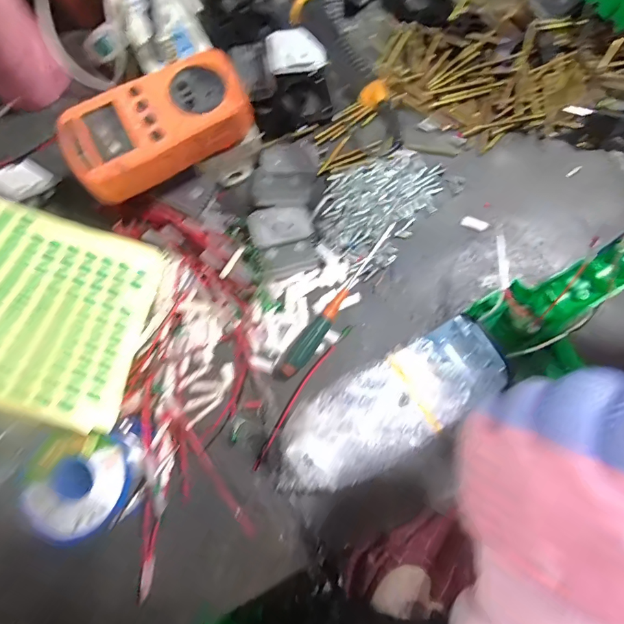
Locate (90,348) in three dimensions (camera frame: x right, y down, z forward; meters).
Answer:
(-0.148, 0.024, 0.276)

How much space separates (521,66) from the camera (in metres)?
0.365

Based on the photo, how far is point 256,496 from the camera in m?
0.298

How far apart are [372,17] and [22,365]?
0.416 metres

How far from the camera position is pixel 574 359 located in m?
0.298

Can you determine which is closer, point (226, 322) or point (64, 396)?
point (64, 396)

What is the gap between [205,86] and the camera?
0.977 ft

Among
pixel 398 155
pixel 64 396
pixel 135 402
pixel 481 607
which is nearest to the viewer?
pixel 481 607

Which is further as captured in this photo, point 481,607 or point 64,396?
point 64,396

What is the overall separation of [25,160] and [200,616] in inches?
14.84

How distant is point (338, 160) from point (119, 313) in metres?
0.216

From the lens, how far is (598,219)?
33.9cm

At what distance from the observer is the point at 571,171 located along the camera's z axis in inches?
13.94

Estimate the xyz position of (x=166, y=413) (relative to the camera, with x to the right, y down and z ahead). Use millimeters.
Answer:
(-108, 76, 306)

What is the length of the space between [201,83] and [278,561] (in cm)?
34.6

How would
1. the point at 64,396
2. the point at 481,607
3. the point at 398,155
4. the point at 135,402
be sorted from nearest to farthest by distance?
1. the point at 481,607
2. the point at 64,396
3. the point at 135,402
4. the point at 398,155

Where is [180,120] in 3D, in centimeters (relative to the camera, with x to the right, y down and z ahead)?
(-9.3, -13.5, 29.1)

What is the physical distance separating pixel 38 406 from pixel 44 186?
199 mm

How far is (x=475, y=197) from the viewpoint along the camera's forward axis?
0.351m

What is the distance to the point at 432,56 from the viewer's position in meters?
0.379

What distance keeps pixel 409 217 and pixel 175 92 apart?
20.1cm

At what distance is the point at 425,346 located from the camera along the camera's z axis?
0.291 metres
